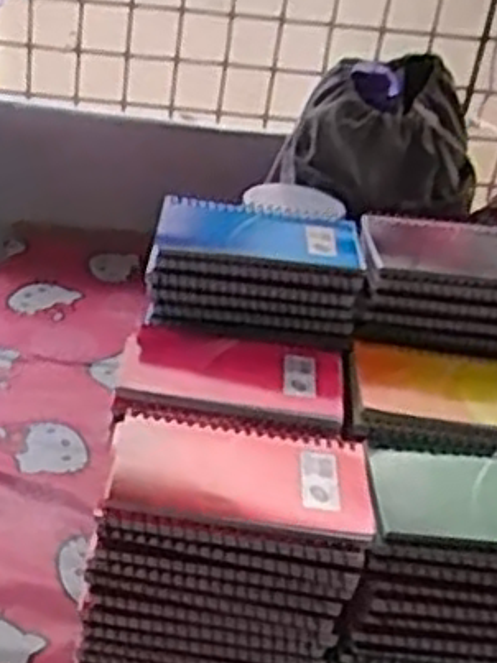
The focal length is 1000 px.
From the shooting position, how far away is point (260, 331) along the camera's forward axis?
0.652 metres

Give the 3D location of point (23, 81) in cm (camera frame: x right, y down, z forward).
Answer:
(-25.3, -27.9, 113.3)

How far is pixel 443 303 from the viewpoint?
2.201ft

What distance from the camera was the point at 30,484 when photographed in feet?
2.551

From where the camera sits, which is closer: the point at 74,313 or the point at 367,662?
the point at 367,662

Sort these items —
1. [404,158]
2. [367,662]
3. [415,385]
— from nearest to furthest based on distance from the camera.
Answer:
[367,662] < [415,385] < [404,158]

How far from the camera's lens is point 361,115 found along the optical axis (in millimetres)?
993

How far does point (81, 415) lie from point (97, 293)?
0.226 metres

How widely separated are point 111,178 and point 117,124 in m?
0.061

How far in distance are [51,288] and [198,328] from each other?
0.459 meters

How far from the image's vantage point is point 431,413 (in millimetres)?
620

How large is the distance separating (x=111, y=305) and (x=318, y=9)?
1.265ft

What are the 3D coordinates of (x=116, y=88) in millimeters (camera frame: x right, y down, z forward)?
(-151, -272, 1149)

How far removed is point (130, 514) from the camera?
19.07 inches

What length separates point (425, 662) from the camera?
0.533 m

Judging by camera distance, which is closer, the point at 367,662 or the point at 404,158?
the point at 367,662

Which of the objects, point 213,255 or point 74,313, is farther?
point 74,313

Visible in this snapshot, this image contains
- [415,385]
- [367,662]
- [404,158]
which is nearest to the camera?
[367,662]

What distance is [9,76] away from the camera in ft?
3.704

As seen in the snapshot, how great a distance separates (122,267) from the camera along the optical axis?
1153 millimetres

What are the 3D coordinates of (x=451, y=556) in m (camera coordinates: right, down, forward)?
(0.099, 0.111, 0.496)

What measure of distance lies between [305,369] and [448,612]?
17.4 cm

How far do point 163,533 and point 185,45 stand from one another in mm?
779
